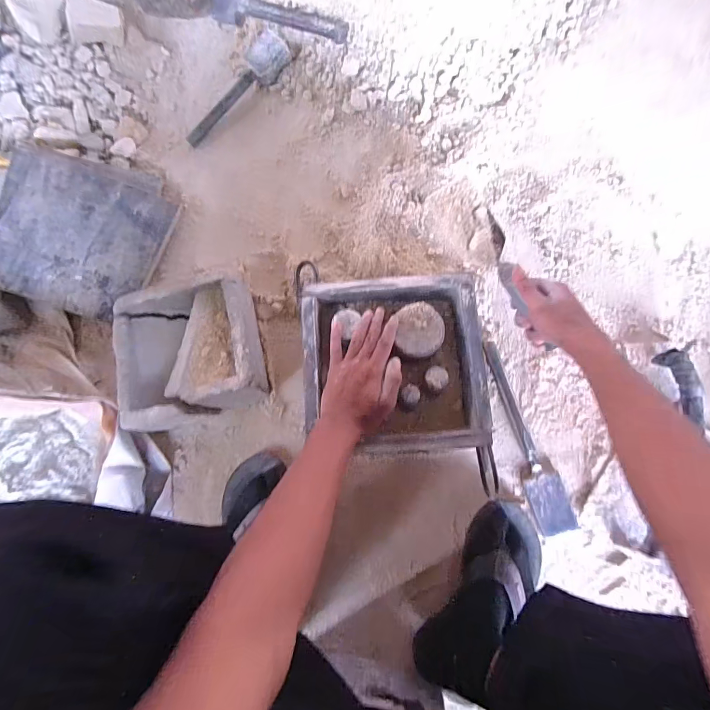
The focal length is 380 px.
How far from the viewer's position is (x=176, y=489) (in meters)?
0.617

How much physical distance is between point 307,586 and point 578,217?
71.3 centimetres

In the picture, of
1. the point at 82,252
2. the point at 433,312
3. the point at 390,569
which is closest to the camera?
the point at 433,312

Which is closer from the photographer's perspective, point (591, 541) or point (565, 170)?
point (591, 541)

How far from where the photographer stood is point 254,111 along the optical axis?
0.752 m

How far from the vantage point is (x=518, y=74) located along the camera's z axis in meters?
0.733

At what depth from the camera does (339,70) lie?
2.380 feet

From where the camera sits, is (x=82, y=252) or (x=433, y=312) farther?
(x=82, y=252)

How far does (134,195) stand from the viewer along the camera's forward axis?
688 mm

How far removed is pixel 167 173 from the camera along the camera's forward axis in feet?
2.389

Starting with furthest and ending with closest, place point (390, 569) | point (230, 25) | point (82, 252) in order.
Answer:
point (230, 25), point (82, 252), point (390, 569)

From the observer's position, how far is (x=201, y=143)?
0.749 m

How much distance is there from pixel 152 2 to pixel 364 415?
3.110 ft

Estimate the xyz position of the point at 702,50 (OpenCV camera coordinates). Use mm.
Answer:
(647, -568, 715)

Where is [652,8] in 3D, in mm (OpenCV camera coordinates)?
(569, -663, 734)

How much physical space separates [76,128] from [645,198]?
1.058 meters

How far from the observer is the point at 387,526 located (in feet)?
1.957

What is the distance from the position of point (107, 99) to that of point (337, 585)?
0.973m

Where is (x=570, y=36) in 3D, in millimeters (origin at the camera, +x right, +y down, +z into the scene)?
(412, -607, 733)

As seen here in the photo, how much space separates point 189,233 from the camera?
0.699 m

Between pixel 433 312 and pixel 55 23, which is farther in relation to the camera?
pixel 55 23

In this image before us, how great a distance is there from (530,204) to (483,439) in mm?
451

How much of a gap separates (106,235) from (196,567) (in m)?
0.591
